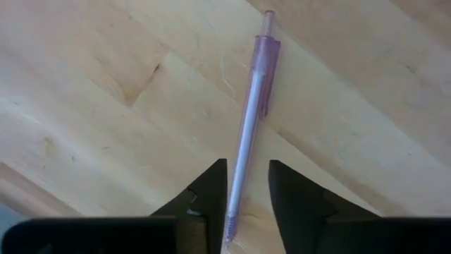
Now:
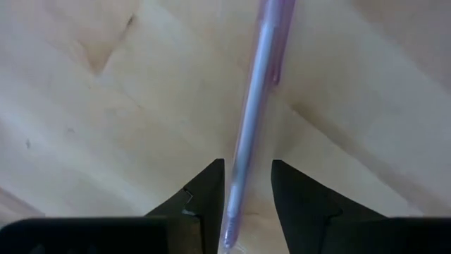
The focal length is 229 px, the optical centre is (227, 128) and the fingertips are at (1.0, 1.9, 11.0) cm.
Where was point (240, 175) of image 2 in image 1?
[239, 179]
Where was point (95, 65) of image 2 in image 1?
[128, 100]
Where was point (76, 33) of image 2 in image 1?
[115, 76]
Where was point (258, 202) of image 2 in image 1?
[253, 204]
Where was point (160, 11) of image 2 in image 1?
[179, 62]
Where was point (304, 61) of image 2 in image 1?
[287, 99]
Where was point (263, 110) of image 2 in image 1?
[256, 135]
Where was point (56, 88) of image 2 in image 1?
[97, 116]
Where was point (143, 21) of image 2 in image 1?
[166, 69]
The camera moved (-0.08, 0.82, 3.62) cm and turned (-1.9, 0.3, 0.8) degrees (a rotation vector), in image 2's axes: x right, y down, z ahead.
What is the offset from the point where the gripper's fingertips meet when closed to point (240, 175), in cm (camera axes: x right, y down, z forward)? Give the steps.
Same point in image 1: (239, 179)
Lens distortion: small
Without the rotation = (239, 179) rotated by (1.9, -0.3, -0.8) degrees = (238, 171)
Shift in y = 171 - 175 = -4 px, too small to triangulate
Depth ≈ 11.9 cm
Right of the camera = (x - centre x) × depth / focal length = (240 - 227) × 11.9 / 229 = 0.7 cm
Down from the camera = (y - centre y) × depth / focal length = (175 - 128) × 11.9 / 229 = 2.4 cm
Offset = (right, down, depth) - fingertips = (0.7, 2.4, 11.9) - (1.0, 1.9, 11.0) = (-0.3, 0.5, 0.9) cm
Between the fingers? maybe
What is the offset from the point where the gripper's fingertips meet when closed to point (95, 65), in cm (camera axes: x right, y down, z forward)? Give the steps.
Same point in image 1: (128, 100)
Lens distortion: small
Without the rotation = (128, 100) rotated by (1.9, -0.3, -0.8) degrees = (126, 94)
Shift in x = 126 - 95 = 31 px
Pixels from centre = 126 - 227 = -101 px
Depth = (focal length × move right - pixels from centre × move ahead) / shift = (229 × (-0.08) - (-101) × 3.62) / 31 = (-18.32 - (-365.62)) / 31 = 347.3 / 31 = 11.2 cm
Right of the camera = (x - centre x) × depth / focal length = (95 - 227) × 11.2 / 229 = -6.5 cm
Down from the camera = (y - centre y) × depth / focal length = (65 - 128) × 11.2 / 229 = -3.1 cm
Offset = (right, down, depth) - fingertips = (-6.5, -3.1, 11.2) - (1.0, 1.9, 11.0) = (-7.5, -5.0, 0.2) cm
Between the fingers? no
